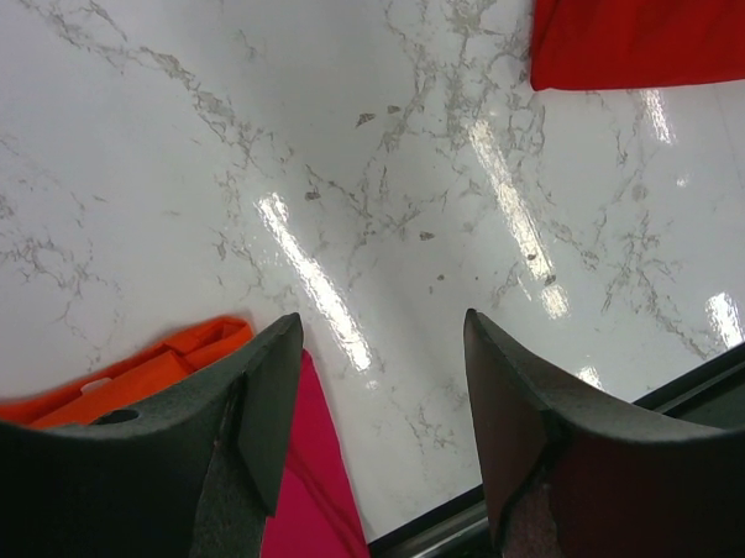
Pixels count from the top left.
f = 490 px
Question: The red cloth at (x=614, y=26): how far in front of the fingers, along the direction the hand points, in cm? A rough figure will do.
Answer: About 24 cm

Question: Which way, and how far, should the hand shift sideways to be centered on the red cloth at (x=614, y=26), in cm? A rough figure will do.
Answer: 15 cm to the right

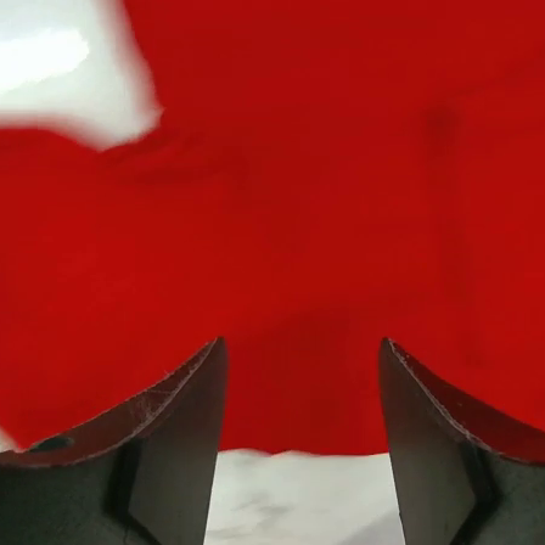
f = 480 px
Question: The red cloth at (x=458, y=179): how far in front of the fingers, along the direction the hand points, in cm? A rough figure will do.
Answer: About 14 cm

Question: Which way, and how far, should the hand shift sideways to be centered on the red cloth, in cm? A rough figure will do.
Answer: 9 cm to the right

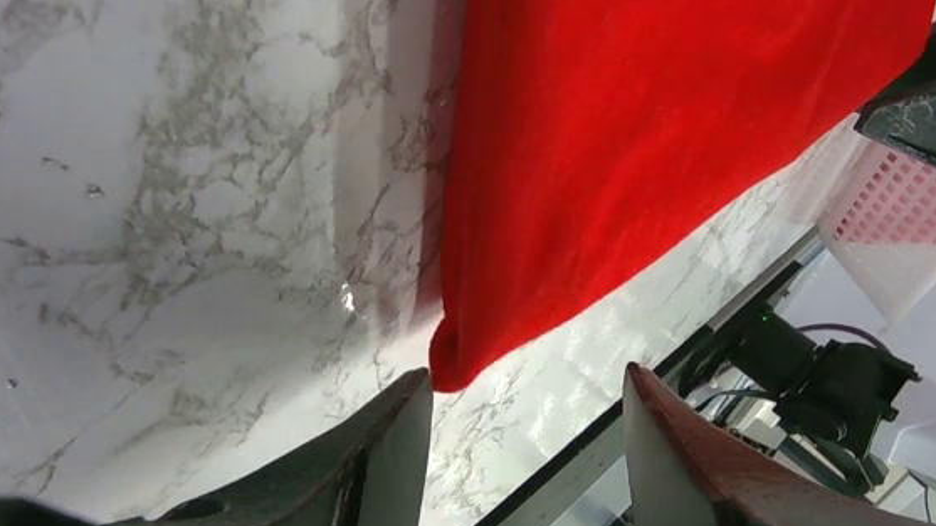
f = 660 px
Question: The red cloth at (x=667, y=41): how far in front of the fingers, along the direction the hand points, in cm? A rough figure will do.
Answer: About 5 cm

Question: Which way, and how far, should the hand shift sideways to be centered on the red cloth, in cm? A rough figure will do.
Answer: 3 cm to the right

